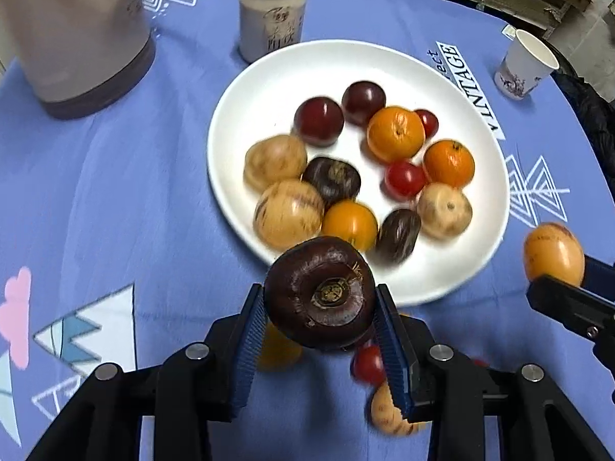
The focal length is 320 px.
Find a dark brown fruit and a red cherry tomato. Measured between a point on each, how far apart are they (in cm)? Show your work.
Dark brown fruit: at (320, 288), depth ≈ 11.0 cm
Red cherry tomato: at (405, 179), depth ≈ 23.1 cm
Offset in the image plane ≈ 8.2 cm
Depth offset = 23.1 - 11.0 = 12.1 cm
Distance = sqrt(offset in the image plane^2 + depth offset^2) = sqrt(8.2^2 + 12.1^2) = 14.6 cm
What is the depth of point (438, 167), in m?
0.237
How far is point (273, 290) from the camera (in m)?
0.110
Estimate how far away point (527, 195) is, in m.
0.289
